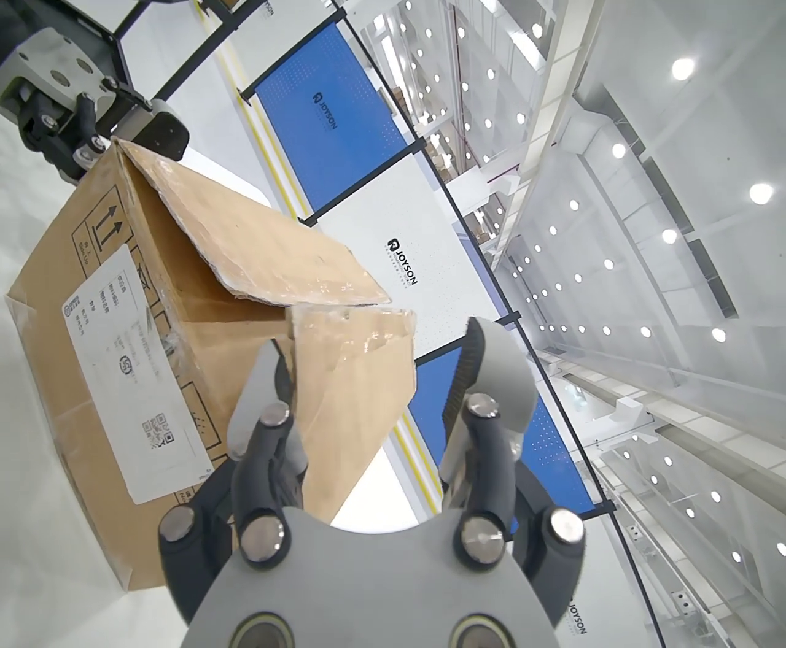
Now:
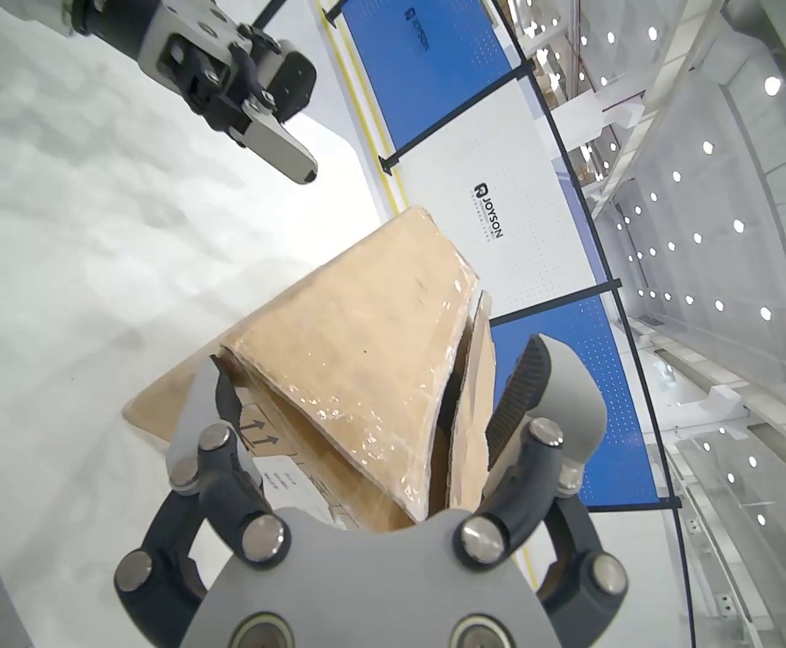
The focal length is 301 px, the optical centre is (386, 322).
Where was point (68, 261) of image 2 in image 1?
out of view
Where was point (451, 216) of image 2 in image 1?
[370, 270]
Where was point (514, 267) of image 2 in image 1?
[432, 311]
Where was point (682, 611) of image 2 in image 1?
[646, 619]
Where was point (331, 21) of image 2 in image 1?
[246, 100]
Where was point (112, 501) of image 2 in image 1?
out of view
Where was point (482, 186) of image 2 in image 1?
[394, 241]
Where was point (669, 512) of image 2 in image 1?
[607, 517]
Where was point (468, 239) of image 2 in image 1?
[388, 289]
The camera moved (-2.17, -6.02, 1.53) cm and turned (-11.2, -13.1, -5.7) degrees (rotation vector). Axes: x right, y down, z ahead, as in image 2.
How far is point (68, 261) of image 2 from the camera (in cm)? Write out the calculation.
Match in image 1: out of view, so can't triangulate
Depth by eye ≈ 20.8 cm
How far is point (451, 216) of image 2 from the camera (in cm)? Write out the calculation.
Match in image 1: (370, 270)
Lens distortion: small
With the camera's turn undone = (370, 270) rotated by (11.2, 13.1, 5.7) degrees = (449, 207)
Shift in y = 207 − 216 = -9 px, too small to triangulate
Depth by eye ≈ 223.6 cm
